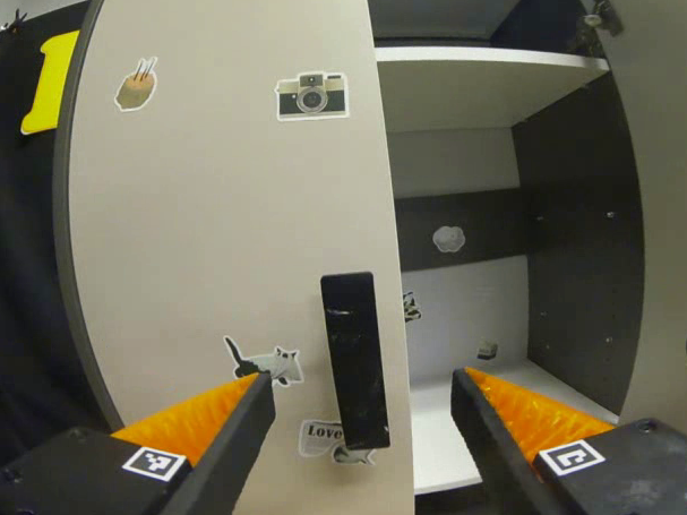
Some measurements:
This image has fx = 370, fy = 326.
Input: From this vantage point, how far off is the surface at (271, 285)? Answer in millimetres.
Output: 251 millimetres.
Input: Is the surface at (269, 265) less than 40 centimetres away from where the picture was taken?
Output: Yes.
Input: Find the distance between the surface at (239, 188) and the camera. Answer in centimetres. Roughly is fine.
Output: 24 centimetres.
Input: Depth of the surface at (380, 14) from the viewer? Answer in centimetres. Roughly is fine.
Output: 40 centimetres.
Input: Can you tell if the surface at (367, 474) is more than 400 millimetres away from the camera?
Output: No.
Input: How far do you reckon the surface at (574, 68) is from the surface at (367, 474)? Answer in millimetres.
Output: 479 millimetres.
